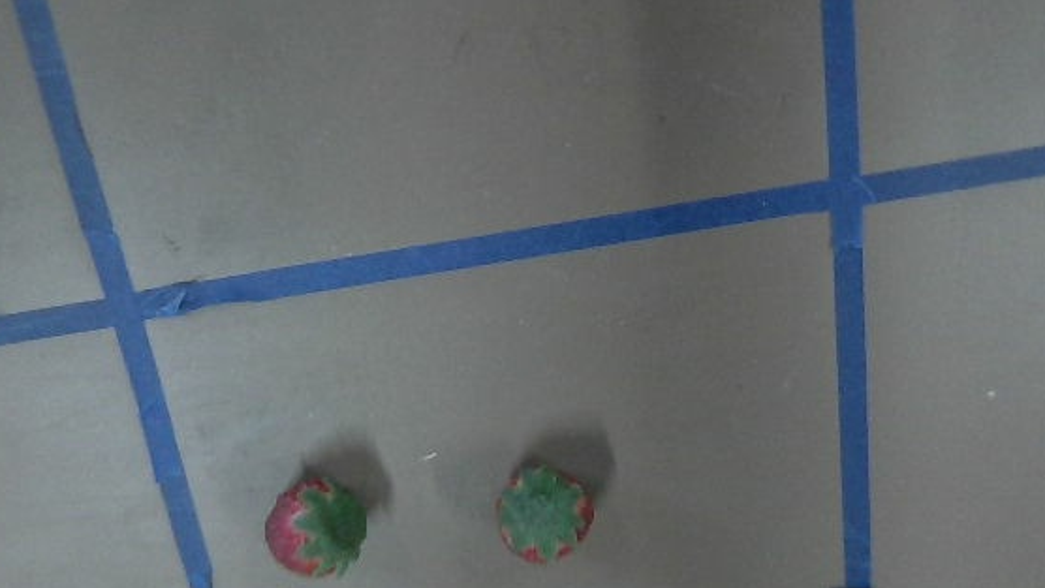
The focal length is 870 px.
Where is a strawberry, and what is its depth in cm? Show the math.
Pixel: (318, 521)
Edge pixels: (274, 504), (358, 552)
Size in the image = √((358 − 274)² + (552 − 504)²) = 97 px
Actual size ≈ 3.1 cm
Depth = focal length × actual size / size in the image = 870 × 3.1 / 97 = 27.8 cm
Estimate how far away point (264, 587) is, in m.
0.316
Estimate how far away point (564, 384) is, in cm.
29.6
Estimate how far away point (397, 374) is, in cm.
29.4
